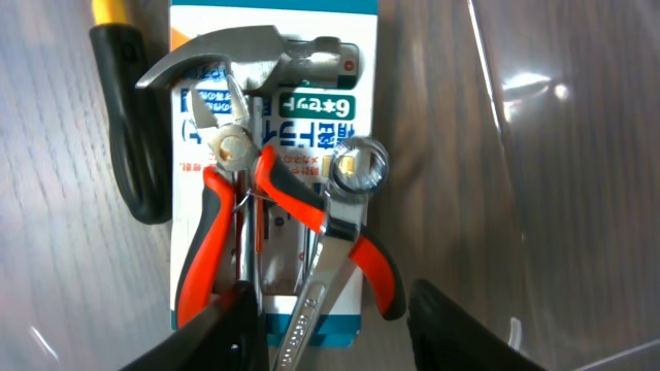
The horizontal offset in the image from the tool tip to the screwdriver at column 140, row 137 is 0.07 m left.
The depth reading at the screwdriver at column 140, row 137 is 0.13 m.
